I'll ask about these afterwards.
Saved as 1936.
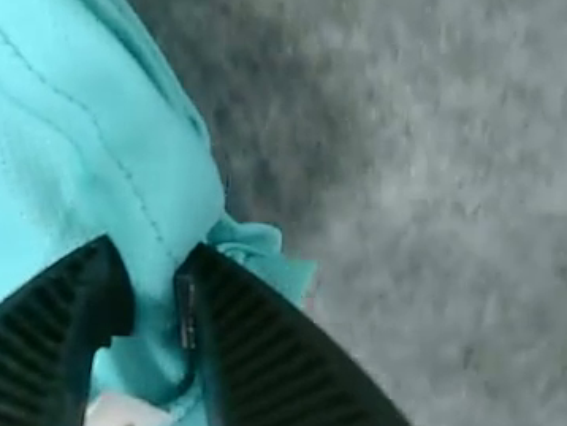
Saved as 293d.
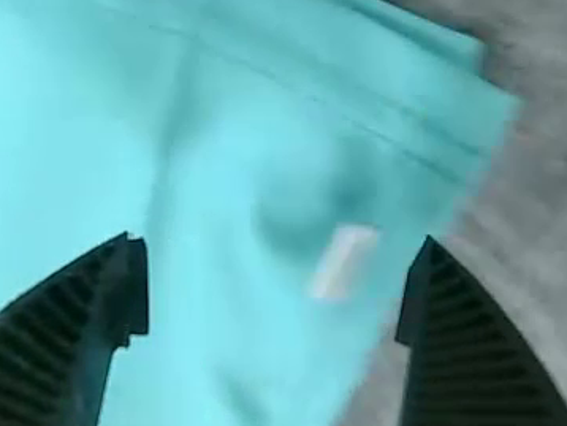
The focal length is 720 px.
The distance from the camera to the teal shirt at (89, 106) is 15.3 cm.
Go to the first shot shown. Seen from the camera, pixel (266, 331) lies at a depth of 10.6 cm.
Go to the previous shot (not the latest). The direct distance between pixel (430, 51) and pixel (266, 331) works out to 7.3 cm.
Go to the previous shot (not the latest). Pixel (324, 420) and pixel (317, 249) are 7.1 cm apart.
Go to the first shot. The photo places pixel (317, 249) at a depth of 16.0 cm.
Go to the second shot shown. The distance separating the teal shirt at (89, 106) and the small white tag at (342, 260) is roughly 6.5 cm.
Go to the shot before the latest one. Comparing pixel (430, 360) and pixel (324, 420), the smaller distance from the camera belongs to pixel (324, 420).
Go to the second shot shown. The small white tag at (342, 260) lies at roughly 16.2 cm from the camera.
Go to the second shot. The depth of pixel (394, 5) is 14.7 cm.
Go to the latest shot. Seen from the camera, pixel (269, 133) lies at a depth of 15.1 cm.
